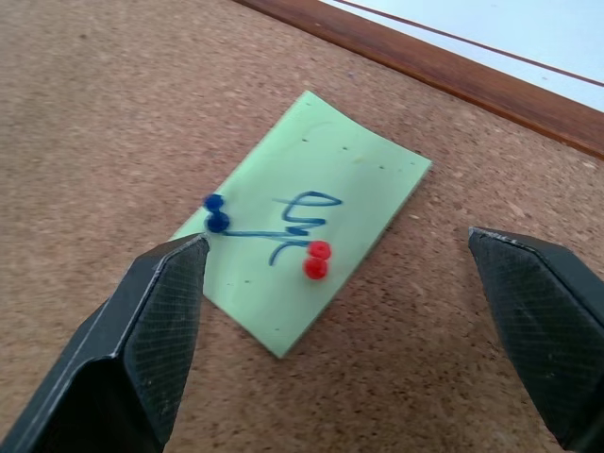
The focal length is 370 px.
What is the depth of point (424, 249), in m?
0.111
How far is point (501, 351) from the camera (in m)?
0.096
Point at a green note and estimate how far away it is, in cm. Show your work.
Position in the image: (307, 213)
Opposite edges: (218, 308), (368, 131)
Span in the image = sqrt((368 - 218)^2 + (308 - 131)^2) = 232 px
Actual span: about 7.9 cm
Distance = focal length * actual span / span in the image = 370 * 7.9 / 232 = 12.6 cm
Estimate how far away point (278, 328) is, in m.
0.104
